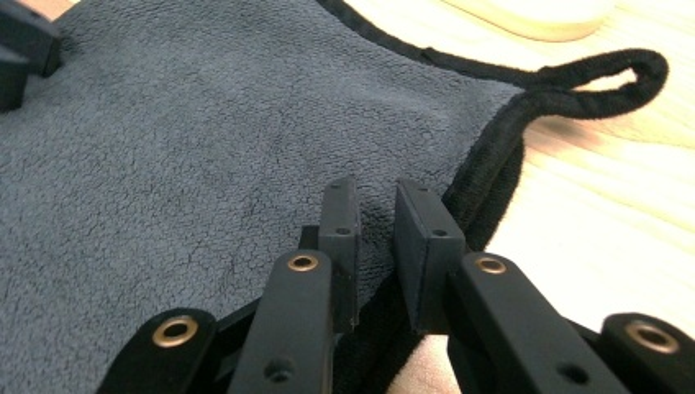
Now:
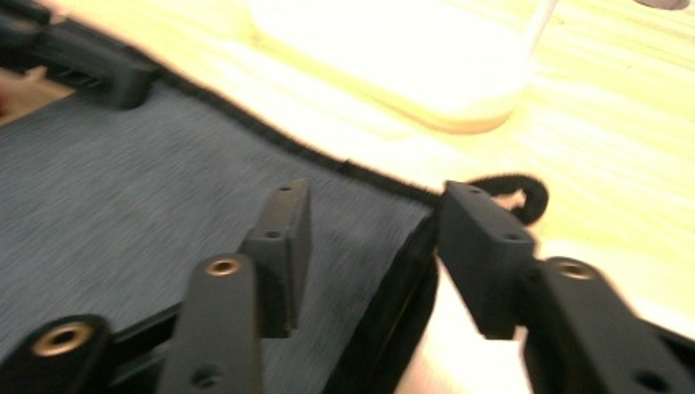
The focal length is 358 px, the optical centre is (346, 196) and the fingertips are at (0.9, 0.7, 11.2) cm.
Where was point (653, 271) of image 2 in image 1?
out of view
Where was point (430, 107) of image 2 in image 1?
[516, 9]
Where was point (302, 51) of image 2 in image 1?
out of view
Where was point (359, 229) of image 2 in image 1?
[442, 113]
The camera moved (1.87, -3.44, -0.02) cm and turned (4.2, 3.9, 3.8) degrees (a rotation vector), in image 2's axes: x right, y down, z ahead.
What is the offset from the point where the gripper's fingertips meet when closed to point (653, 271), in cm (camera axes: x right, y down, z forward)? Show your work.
Match in image 1: out of view, so can't triangulate
Depth by eye: about 14.0 cm
Right of the camera = (x - centre x) * depth / focal length = (653 - 346) * 14.0 / 358 = 12.0 cm
Down from the camera = (y - centre y) * depth / focal length = (271 - 196) * 14.0 / 358 = 2.9 cm
From the fingertips = (right, down, depth) - fingertips = (12.0, 2.9, 14.0) - (0.9, 0.7, 11.2) = (11.1, 2.2, 2.8) cm
Between the fingers? no
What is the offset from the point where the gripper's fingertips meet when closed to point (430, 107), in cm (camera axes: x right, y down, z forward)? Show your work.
Match in image 1: (516, 9)
Lens distortion: small
Without the rotation = (516, 9) rotated by (-4.2, -3.9, -3.8) degrees = (471, 37)
Shift in y = 37 - 107 = -70 px
Pixels from centre = 37 - 196 = -159 px
Depth = (focal length * move down - pixels from centre * move ahead) / shift = (358 * (-3.44) - (-159) * (-0.02)) / (-70) = (-1231.52 - 3.18) / (-70) = -1234.7 / (-70) = 17.6 cm
Right of the camera = (x - centre x) * depth / focal length = (430 - 346) * 17.6 / 358 = 4.1 cm
Down from the camera = (y - centre y) * depth / focal length = (107 - 196) * 17.6 / 358 = -4.4 cm
From the fingertips = (right, down, depth) - fingertips = (4.1, -4.4, 17.6) - (0.9, 0.7, 11.2) = (3.2, -5.1, 6.4) cm
Between the fingers? no
